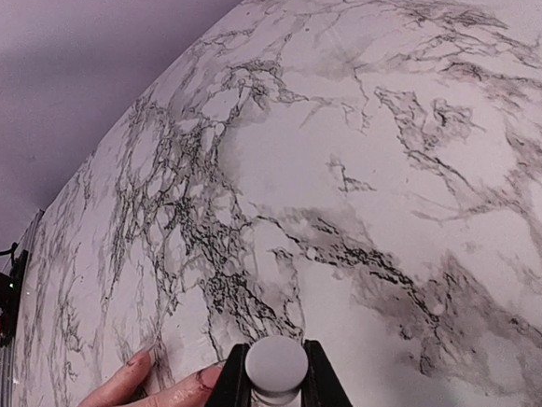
From the camera's viewpoint, the farther of the spot at pixel (391,26) and the spot at pixel (48,28) is the spot at pixel (48,28).
The spot at pixel (154,332) appears at a camera distance of 18.8 centimetres.
The z-distance from the camera to the spot at pixel (438,283) is 11.2 centimetres.
The distance from the spot at pixel (444,36) to the spot at pixel (48,28) is 58.1 centimetres.
